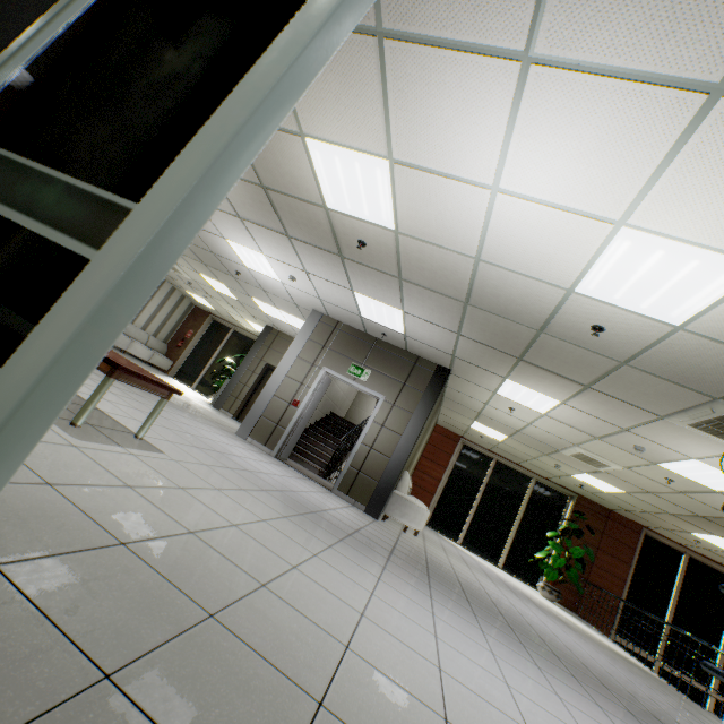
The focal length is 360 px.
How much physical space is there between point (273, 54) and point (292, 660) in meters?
1.87

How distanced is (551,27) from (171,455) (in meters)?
4.09

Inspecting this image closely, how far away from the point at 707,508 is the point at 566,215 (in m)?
7.95

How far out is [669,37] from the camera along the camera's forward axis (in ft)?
5.92

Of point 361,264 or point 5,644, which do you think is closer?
point 5,644

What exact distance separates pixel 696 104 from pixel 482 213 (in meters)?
1.58

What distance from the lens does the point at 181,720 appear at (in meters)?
0.92

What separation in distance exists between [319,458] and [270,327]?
210 inches

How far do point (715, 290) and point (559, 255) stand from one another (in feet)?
3.87

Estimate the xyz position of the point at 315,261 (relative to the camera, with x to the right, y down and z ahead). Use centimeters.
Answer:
(-80, -170, 616)

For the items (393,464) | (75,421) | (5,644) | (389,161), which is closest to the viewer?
(5,644)

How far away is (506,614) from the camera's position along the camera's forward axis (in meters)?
4.63

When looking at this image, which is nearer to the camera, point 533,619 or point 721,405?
point 721,405

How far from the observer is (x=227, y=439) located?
6.37m

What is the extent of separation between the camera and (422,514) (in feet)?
24.1

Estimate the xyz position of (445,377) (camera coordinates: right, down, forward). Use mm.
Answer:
(1718, 316, 7480)

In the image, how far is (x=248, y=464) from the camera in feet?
16.6

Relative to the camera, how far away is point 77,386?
1.87 feet

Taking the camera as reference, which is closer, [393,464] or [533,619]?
[533,619]

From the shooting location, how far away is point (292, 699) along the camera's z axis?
119 cm

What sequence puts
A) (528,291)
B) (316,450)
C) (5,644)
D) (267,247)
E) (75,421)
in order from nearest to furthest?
(5,644), (75,421), (528,291), (267,247), (316,450)

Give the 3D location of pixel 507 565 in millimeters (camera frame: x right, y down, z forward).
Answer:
(4674, 6530, 11641)

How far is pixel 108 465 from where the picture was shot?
2268 millimetres
